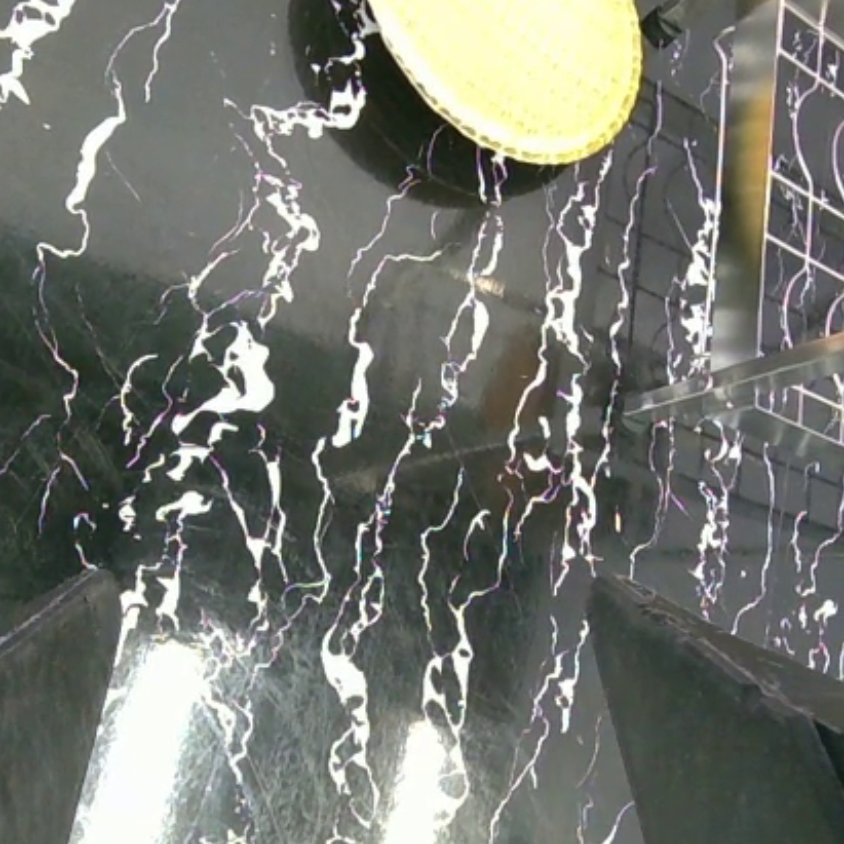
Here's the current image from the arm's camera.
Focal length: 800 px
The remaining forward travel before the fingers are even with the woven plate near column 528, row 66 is 36cm.
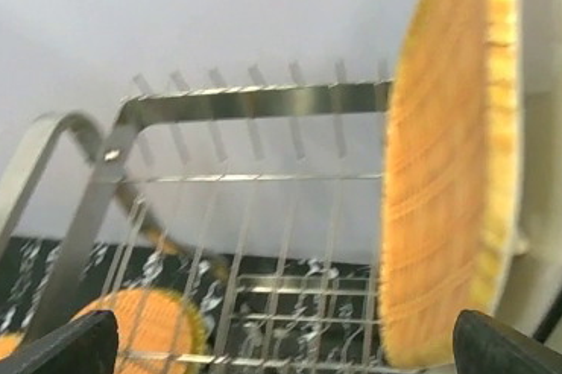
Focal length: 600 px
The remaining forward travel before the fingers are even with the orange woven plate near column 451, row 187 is 13cm.
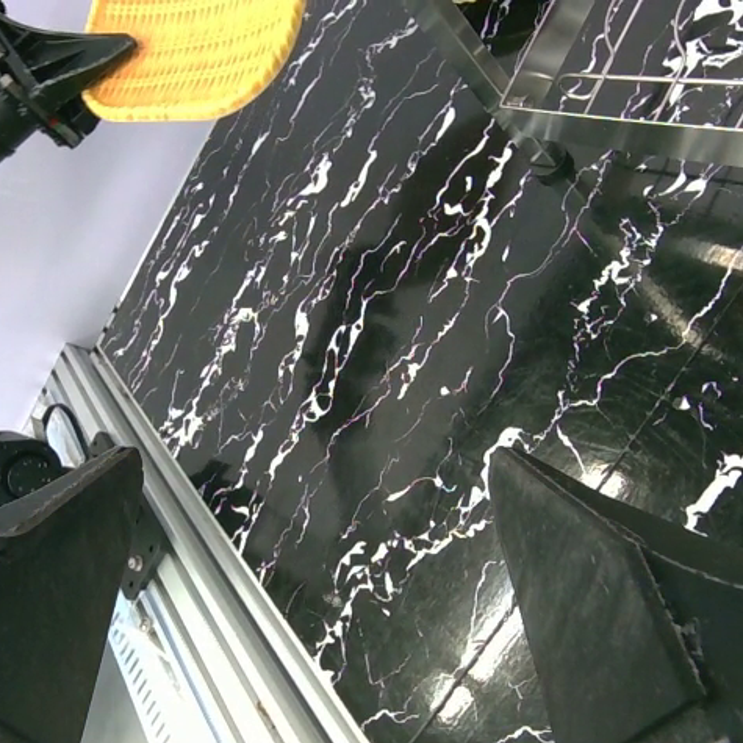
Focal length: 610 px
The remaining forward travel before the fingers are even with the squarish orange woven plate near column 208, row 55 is 37cm.
